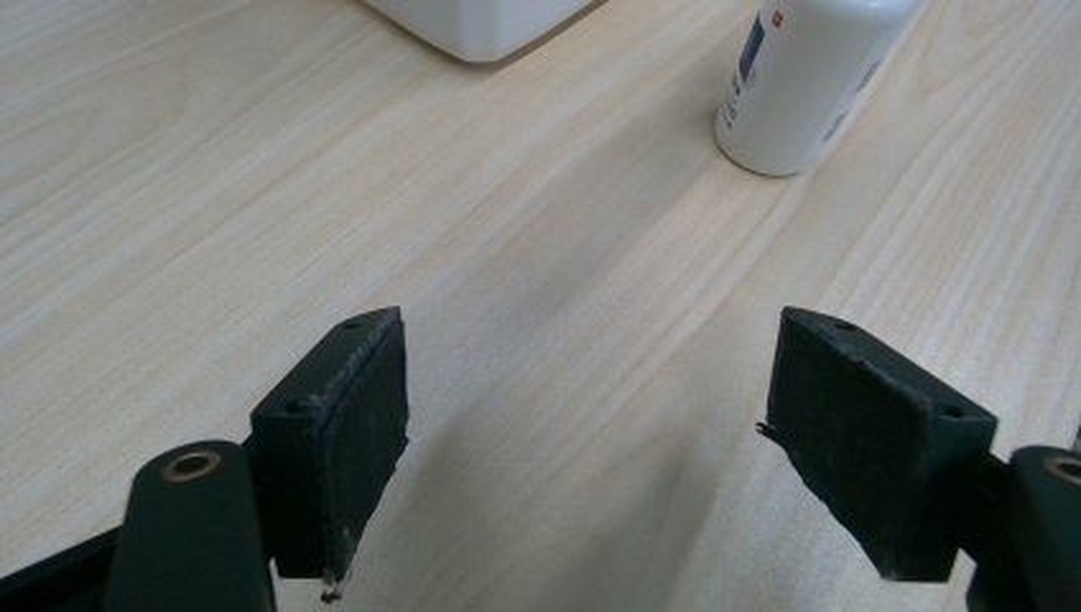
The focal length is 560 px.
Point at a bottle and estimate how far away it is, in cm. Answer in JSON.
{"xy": [801, 77], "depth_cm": 12.8}
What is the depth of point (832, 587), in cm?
10.9
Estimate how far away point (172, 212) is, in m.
0.14
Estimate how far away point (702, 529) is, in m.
0.11
